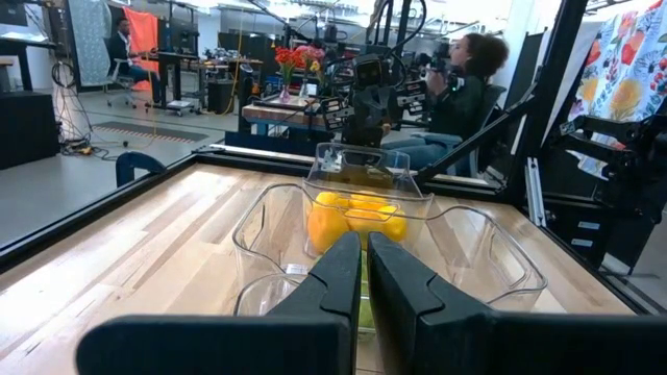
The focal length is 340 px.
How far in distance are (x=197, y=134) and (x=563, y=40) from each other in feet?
14.613

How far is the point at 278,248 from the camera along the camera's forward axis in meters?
0.469

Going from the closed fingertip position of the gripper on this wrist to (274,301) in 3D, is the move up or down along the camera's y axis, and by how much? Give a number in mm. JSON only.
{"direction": "down", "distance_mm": 100}

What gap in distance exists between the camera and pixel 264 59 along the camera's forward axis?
16.463ft

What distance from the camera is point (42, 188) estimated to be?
2491 millimetres

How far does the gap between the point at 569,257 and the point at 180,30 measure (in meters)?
5.626

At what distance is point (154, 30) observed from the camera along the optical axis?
474.8cm

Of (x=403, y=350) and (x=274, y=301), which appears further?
(x=274, y=301)

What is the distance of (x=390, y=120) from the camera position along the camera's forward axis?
0.582 meters

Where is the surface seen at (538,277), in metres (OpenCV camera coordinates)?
(0.266, 0.115, 0.439)

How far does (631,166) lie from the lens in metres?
0.713

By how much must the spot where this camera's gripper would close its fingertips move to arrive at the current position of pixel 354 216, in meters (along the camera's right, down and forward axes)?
(0.016, 0.016, 0.355)

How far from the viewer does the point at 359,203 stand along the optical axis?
0.490 m

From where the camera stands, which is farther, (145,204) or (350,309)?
(145,204)

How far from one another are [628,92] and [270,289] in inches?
120.44

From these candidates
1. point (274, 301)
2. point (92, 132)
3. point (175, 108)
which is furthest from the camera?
point (175, 108)

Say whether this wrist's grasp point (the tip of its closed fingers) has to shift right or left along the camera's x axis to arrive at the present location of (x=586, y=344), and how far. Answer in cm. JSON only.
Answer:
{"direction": "right", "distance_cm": 1.7}

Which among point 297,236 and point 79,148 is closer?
point 297,236

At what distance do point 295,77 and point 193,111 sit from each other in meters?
4.137

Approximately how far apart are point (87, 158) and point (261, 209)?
3476 mm

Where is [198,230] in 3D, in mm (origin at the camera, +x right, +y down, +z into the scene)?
(-198, 58, 486)

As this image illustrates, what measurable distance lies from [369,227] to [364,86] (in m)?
0.252

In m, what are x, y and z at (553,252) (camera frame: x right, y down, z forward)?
(0.362, 0.103, 0.555)

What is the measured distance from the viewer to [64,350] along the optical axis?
27.8 centimetres

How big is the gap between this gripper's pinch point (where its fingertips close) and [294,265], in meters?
0.339

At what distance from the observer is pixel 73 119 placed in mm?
3650

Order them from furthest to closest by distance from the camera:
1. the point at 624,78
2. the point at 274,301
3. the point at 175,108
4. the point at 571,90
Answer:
1. the point at 175,108
2. the point at 571,90
3. the point at 624,78
4. the point at 274,301
